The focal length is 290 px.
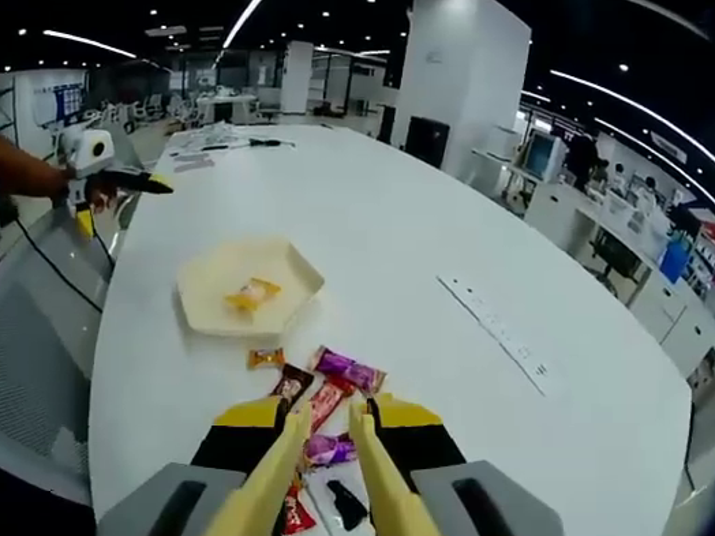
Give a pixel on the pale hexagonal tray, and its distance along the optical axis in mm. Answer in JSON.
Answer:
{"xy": [205, 304], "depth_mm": 363}

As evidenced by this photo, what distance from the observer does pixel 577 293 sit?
1.938ft

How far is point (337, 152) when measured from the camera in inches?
47.44

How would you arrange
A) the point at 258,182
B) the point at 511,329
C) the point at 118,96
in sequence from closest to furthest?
1. the point at 511,329
2. the point at 258,182
3. the point at 118,96

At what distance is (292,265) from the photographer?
458 millimetres

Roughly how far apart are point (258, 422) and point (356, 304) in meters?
0.355

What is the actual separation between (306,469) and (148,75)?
7.729m

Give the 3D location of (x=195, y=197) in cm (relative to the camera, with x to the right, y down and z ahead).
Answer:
(-41.5, -18.8, 64.9)

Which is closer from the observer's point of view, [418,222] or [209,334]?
[209,334]

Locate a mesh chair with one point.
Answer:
[6,370]

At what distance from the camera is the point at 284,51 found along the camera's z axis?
5.309 metres

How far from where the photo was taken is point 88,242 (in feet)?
1.143

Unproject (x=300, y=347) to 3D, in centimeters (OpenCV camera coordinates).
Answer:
(-7.0, 9.9, 34.8)

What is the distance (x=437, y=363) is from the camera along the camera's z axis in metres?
0.363

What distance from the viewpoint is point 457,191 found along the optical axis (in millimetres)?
1032

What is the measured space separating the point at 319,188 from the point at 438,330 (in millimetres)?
547

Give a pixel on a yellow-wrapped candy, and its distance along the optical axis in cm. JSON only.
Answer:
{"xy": [250, 298], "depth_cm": 36.3}

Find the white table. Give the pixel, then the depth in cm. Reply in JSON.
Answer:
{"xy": [444, 273], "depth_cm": 54.6}

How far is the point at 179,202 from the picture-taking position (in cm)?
61.2

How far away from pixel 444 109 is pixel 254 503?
3.245m
